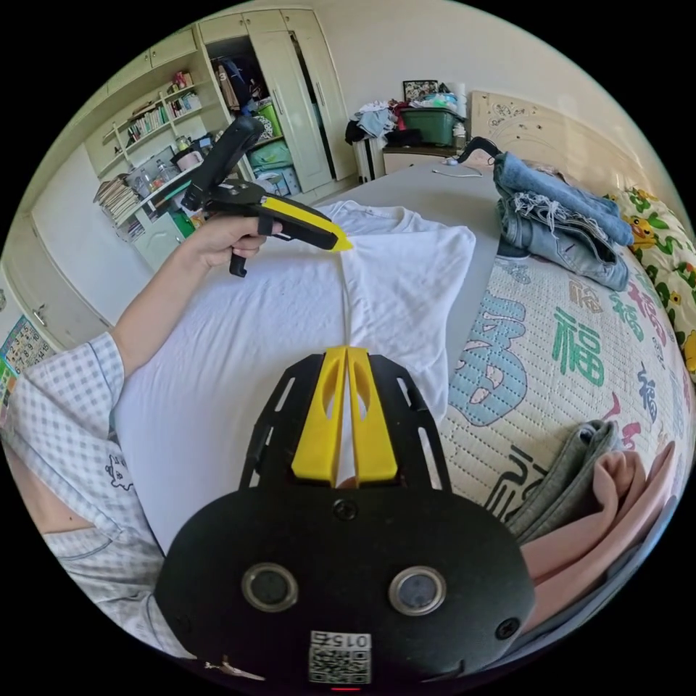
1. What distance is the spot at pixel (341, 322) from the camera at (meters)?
0.254
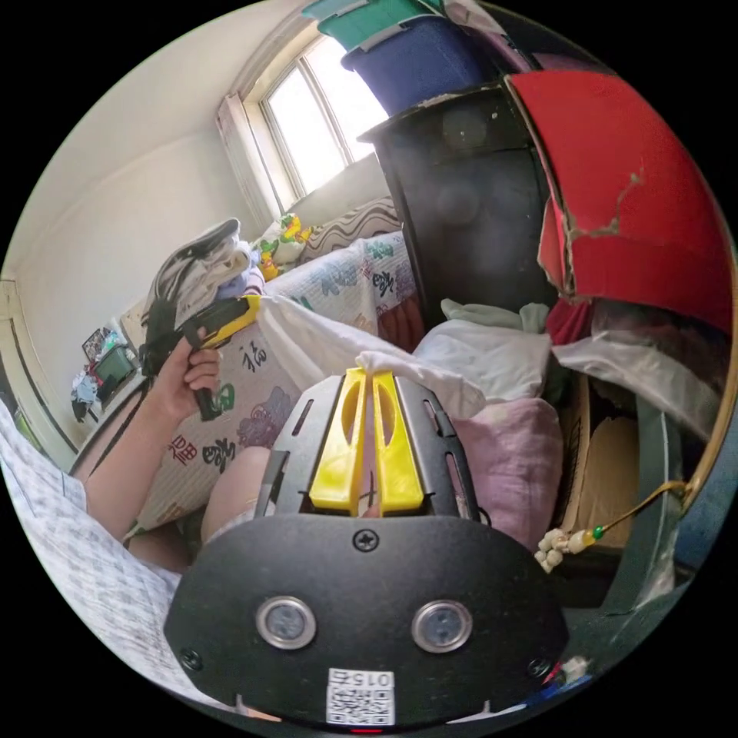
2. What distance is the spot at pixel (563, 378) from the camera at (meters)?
0.410
